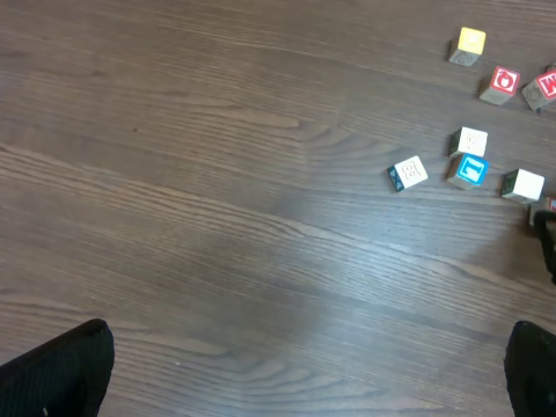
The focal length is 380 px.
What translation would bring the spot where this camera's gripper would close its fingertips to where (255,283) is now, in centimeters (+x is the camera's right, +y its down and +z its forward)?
(-3.1, 5.3, 34.8)

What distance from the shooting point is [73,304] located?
0.452 meters

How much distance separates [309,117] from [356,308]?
0.237m

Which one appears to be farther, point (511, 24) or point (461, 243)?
point (511, 24)

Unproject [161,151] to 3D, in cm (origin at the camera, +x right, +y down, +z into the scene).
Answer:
(-14.2, -7.0, 47.2)

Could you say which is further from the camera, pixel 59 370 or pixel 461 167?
pixel 461 167

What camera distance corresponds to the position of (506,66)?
46.1 centimetres

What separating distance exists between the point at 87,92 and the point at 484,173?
493 millimetres

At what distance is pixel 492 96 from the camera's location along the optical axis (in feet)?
1.448

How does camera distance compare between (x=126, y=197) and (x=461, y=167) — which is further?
(x=126, y=197)

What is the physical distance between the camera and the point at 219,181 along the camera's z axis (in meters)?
0.462

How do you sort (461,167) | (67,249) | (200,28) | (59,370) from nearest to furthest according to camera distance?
(59,370) → (461,167) → (67,249) → (200,28)

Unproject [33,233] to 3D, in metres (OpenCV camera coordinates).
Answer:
(-0.292, 0.030, 0.467)

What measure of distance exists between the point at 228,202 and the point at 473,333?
12.79 inches

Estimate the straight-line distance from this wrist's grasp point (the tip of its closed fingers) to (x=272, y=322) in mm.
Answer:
354

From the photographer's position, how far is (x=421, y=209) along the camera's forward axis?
0.442 metres

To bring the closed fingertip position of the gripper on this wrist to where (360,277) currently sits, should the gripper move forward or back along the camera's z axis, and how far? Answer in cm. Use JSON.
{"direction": "forward", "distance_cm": 34.1}

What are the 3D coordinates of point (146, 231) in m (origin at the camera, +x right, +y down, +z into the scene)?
(-0.155, 0.027, 0.459)

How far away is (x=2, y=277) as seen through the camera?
0.462 metres

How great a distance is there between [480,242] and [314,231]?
19.9 centimetres

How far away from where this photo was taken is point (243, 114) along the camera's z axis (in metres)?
0.472

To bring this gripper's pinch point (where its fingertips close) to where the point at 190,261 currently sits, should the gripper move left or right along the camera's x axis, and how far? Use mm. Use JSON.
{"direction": "left", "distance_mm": 108}

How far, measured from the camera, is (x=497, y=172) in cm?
44.2

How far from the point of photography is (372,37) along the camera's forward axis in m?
0.477

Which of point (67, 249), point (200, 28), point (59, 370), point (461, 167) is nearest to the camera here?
point (59, 370)

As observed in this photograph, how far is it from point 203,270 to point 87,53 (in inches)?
12.44

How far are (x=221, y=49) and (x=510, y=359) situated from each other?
48.4 centimetres
